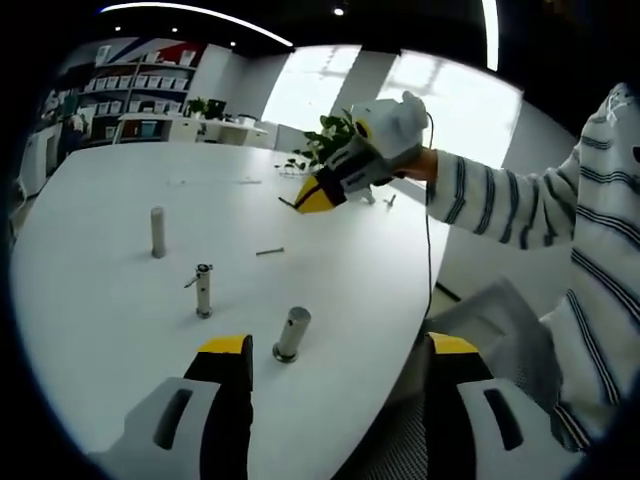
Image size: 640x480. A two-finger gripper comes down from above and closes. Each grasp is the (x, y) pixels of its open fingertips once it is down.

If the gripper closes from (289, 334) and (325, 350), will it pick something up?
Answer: No

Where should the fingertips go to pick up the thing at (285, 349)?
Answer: [[266, 353], [314, 319]]

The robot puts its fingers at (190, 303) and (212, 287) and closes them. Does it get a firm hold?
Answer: No

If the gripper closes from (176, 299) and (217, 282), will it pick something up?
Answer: Yes

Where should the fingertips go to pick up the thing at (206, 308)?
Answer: [[191, 275], [215, 310]]

